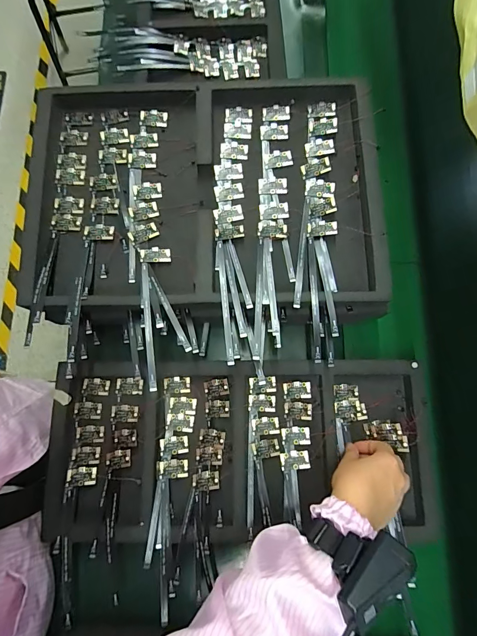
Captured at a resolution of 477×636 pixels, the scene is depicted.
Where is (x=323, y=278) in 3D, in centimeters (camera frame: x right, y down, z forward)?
(10.0, -4.6, 40.1)

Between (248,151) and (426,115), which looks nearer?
(248,151)

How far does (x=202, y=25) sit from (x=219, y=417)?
0.609 metres

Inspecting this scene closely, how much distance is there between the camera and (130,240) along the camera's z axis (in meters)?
0.434

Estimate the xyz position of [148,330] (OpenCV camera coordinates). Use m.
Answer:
(-0.103, 0.015, 0.392)

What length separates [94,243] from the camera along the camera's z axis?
0.431 meters

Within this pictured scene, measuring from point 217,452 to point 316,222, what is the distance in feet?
1.063

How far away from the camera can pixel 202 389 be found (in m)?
0.474

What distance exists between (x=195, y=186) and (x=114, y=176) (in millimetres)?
107

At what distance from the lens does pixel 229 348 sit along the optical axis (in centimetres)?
37.9

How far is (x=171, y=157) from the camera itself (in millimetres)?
464

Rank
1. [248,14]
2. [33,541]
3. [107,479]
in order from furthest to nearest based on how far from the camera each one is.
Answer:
[248,14] → [107,479] → [33,541]

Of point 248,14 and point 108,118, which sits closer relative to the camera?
point 108,118

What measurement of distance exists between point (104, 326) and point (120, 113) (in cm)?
29.9

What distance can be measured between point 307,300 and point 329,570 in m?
0.257

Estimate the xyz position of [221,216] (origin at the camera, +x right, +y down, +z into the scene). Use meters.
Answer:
(-0.022, -0.131, 0.443)

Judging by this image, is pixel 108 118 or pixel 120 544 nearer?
pixel 120 544

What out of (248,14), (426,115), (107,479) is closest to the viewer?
(107,479)

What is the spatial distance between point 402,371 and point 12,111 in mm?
1723

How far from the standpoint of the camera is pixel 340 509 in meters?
0.322

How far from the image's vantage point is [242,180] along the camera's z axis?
0.457 metres

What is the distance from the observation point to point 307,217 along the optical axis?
43.7 cm

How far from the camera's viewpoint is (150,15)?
55.0 centimetres
